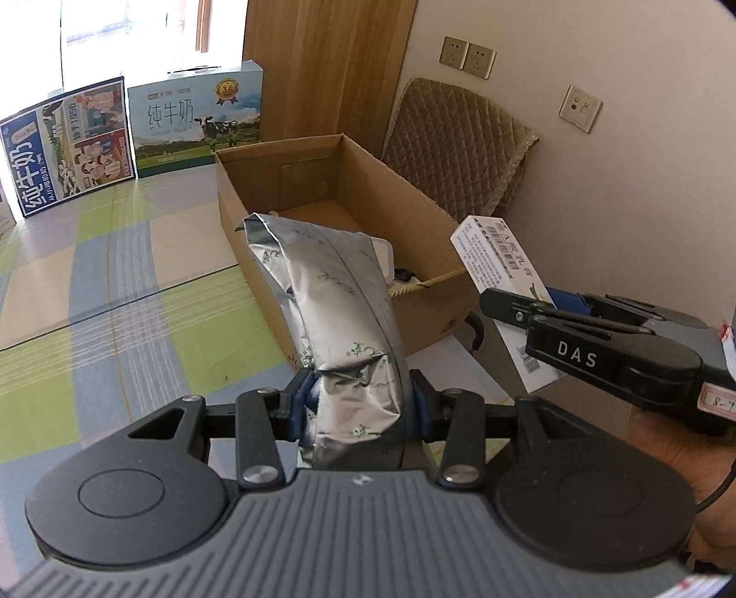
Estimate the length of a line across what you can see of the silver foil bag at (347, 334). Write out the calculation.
Physical size ≈ 3.6 cm
Opposite edges: (296, 348), (395, 322)
Size in pixels = sqrt((395 - 296)^2 + (348 - 322)^2) = 102 px
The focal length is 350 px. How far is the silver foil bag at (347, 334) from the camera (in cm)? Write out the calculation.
Distance = focal length * physical size / size in pixels = 350 * 3.6 / 102 = 12.4 cm
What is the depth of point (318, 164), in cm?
51.2
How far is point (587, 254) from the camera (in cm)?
64.9
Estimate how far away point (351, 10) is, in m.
0.646
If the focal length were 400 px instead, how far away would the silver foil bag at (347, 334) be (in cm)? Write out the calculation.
Distance = focal length * physical size / size in pixels = 400 * 3.6 / 102 = 14.1 cm
